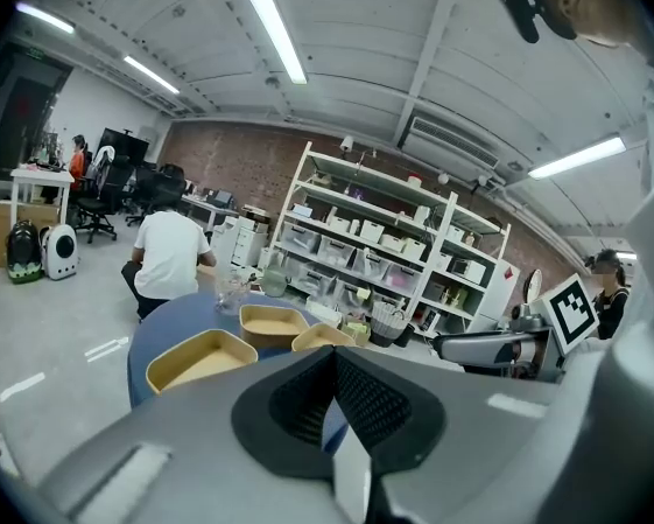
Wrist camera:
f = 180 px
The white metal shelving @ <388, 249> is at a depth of 2.0 m.
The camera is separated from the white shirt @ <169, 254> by 0.8 m.
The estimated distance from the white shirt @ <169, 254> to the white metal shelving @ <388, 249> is 2.0 m.
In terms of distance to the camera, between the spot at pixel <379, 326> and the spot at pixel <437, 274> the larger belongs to the spot at pixel <437, 274>.
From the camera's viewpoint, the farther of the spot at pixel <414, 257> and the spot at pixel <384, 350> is the spot at pixel <414, 257>.
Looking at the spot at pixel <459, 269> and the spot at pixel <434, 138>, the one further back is the spot at pixel <459, 269>.
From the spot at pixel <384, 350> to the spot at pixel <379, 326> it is 0.3 m.
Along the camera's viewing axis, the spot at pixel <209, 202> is 2.7 m out.
